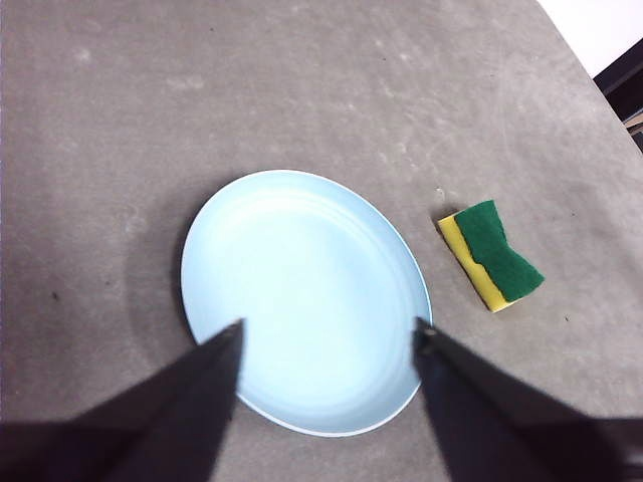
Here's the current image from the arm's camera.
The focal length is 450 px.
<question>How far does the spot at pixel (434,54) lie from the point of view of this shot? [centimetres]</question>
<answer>64 cm</answer>
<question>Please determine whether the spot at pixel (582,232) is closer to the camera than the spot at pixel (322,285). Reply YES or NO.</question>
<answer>NO</answer>
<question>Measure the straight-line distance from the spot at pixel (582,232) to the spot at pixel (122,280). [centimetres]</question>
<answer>57 cm</answer>
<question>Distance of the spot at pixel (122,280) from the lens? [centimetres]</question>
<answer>29 cm</answer>
